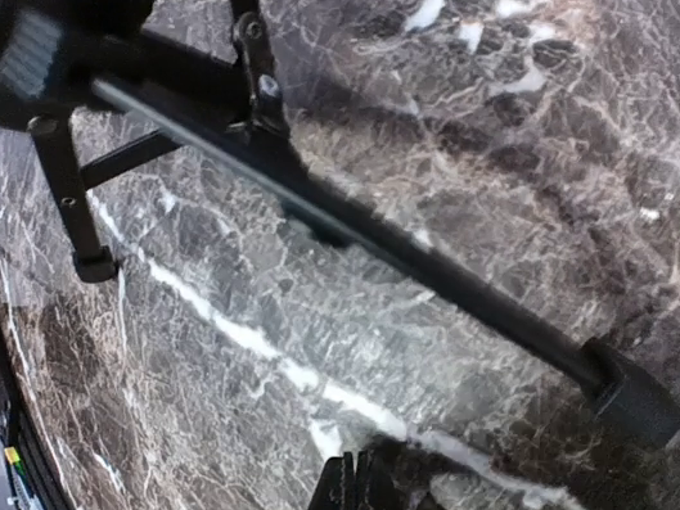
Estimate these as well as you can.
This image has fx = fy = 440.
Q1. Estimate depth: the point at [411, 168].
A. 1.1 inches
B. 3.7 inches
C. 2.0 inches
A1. B

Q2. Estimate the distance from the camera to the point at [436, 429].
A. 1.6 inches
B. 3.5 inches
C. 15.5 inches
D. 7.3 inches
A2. B

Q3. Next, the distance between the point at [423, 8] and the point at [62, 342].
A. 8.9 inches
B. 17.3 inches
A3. A

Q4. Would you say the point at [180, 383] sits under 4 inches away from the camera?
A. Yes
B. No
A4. B

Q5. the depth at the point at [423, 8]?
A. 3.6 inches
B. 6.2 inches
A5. A

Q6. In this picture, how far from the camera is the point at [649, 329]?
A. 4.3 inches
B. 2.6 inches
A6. B

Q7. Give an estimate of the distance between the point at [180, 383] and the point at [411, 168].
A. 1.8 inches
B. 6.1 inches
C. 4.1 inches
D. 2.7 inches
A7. C

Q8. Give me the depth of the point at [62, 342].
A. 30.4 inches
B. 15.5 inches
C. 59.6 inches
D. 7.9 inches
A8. D

